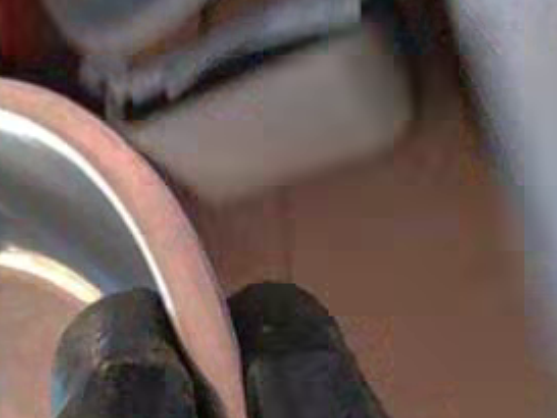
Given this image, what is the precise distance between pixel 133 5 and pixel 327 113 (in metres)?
0.237

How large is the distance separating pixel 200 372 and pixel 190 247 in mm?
17

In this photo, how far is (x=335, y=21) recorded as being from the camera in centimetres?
81.2

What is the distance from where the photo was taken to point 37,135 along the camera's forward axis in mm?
112

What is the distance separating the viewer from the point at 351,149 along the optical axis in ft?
3.124

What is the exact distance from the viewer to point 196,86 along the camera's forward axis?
0.859 m

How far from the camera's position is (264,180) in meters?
0.991

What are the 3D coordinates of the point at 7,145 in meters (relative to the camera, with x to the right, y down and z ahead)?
(-0.041, -0.010, 0.121)

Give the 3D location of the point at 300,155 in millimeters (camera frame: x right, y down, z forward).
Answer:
(22, -59, 951)

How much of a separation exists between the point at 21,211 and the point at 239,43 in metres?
0.722

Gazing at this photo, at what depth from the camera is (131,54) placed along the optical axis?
2.882 feet

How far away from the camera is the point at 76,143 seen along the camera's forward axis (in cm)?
10.7

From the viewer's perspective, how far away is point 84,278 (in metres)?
0.136

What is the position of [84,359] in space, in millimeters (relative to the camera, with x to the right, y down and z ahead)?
(-19, 14, 78)

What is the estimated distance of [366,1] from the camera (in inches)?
31.78

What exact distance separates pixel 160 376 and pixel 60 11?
948 mm
